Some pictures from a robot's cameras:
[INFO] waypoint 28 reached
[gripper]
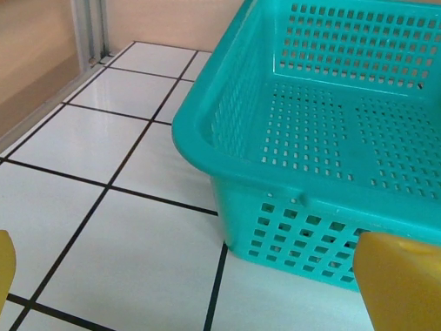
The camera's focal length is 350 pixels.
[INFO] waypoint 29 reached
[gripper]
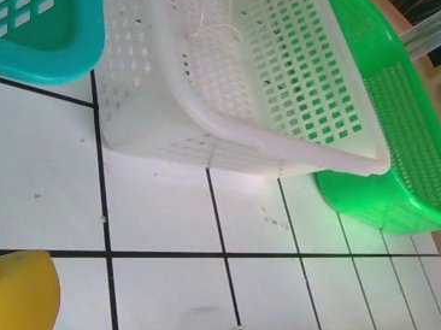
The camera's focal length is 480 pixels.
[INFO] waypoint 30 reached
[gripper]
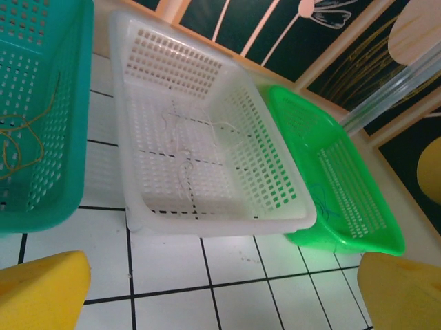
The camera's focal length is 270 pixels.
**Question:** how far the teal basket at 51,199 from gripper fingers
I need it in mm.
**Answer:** approx. 170mm

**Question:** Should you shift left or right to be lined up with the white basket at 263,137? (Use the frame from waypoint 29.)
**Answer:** left

